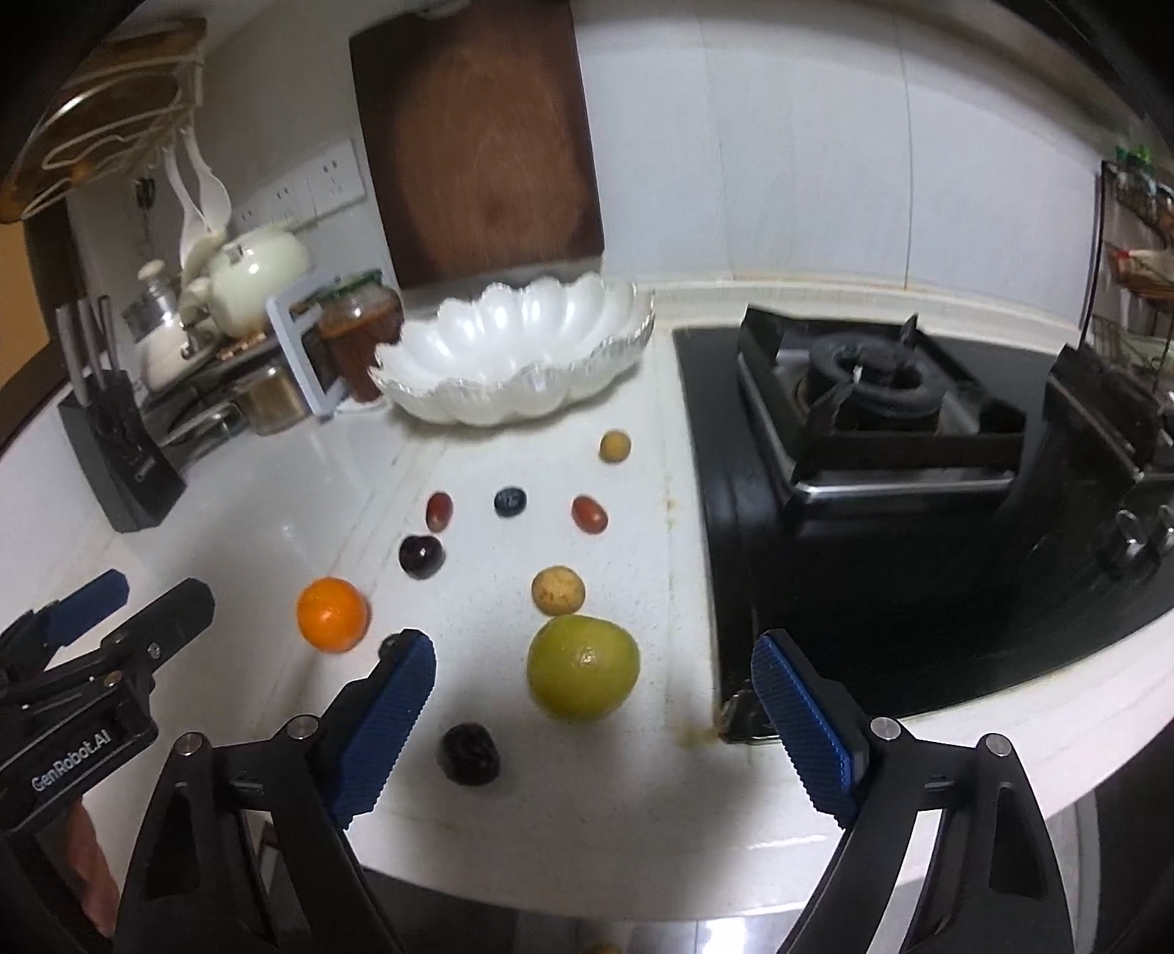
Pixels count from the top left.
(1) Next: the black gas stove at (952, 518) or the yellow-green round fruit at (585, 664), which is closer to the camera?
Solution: the yellow-green round fruit
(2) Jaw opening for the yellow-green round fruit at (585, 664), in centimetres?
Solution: roughly 4.6 cm
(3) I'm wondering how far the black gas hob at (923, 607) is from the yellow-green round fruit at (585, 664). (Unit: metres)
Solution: roughly 0.183 m
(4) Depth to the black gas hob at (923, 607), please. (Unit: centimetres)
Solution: roughly 19.3 cm
